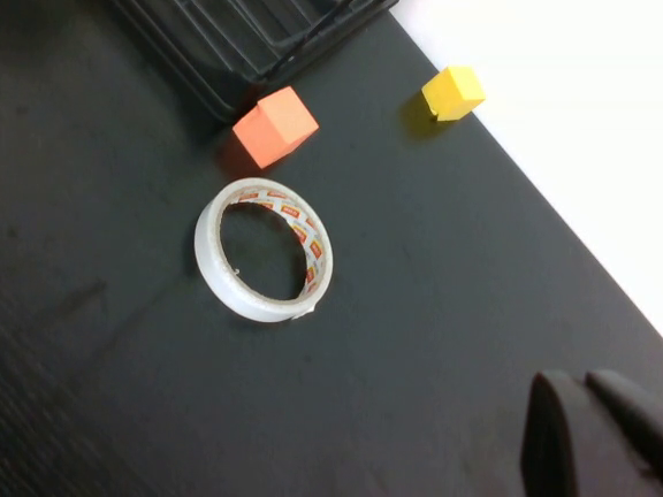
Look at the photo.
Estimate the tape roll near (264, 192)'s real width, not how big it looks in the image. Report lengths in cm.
I'd estimate 9.5 centimetres.
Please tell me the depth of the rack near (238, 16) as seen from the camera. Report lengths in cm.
Depth: 54.5 centimetres.
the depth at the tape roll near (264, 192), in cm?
The depth is 48.6 centimetres.
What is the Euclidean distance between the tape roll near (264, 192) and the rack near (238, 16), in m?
I get 0.154 metres.
